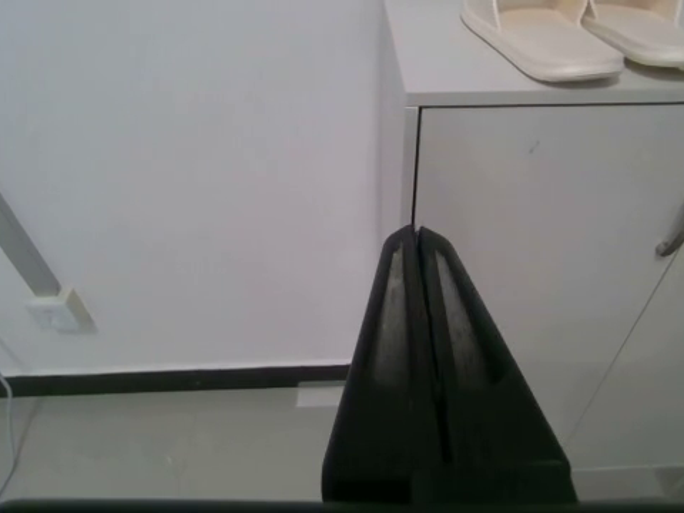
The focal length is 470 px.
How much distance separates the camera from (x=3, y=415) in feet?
2.864

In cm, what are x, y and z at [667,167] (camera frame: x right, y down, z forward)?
(23.8, -6.5, 31.5)

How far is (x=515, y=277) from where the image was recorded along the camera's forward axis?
1.246 ft

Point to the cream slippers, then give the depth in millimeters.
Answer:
(594, 36), 296 millimeters

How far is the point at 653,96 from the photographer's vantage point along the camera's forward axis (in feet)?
0.920

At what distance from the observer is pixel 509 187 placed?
0.321 metres

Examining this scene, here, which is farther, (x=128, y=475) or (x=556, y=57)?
(x=128, y=475)

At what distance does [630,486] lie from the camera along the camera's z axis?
0.725 meters

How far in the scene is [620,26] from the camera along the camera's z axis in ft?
0.990

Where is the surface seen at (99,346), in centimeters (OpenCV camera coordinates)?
(-41.8, 15.6, 81.5)

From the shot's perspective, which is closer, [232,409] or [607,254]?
[607,254]

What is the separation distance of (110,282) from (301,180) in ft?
1.141

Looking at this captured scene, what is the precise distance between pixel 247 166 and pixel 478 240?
1.149 feet

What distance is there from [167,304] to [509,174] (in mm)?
603

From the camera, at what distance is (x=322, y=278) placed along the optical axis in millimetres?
715

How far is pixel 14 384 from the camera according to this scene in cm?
86.7

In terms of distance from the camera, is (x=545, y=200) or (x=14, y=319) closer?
(x=545, y=200)

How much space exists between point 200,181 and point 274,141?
11.5 cm
